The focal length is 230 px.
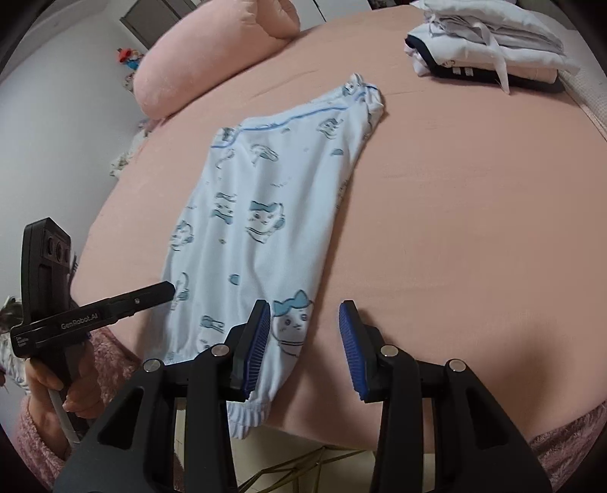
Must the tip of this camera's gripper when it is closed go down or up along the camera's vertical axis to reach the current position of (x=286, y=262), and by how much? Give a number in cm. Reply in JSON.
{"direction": "up", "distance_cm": 2.9}

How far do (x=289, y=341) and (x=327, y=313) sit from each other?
27 mm

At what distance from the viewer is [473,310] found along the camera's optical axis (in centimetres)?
9.3

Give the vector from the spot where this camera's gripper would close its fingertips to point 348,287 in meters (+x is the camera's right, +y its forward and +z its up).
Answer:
(0.026, 0.004, 0.015)

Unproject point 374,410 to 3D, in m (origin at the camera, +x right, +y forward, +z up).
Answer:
(0.036, 0.093, -0.080)

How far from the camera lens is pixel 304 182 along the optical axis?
0.541 ft

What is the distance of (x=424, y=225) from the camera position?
0.127 m

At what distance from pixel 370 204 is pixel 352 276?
0.170 ft

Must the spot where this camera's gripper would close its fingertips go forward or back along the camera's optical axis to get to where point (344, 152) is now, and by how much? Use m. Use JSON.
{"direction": "forward", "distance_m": 0.037}

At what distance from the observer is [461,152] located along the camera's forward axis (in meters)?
0.133

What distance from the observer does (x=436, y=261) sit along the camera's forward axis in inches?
4.51

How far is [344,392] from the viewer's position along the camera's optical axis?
10.6cm

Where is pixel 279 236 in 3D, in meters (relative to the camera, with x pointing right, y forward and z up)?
(-0.016, 0.154, 0.010)

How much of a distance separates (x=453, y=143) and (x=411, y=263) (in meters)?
0.108

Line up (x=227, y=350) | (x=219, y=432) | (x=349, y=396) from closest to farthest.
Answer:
(x=219, y=432) < (x=227, y=350) < (x=349, y=396)

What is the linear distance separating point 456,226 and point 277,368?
132 millimetres

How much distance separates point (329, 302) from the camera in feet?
0.441

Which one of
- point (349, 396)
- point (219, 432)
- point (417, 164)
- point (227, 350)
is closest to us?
point (219, 432)

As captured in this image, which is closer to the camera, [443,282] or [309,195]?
[443,282]

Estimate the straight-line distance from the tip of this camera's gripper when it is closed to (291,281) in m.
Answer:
0.021

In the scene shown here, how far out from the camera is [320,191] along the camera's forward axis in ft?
0.522

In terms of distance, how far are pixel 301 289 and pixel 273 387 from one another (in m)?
0.060

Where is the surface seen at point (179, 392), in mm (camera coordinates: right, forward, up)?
(-43, 62, -49)

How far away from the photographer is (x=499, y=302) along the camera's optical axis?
3.43 inches

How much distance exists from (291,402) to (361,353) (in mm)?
69

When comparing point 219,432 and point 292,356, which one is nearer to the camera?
point 219,432

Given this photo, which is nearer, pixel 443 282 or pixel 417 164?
pixel 443 282
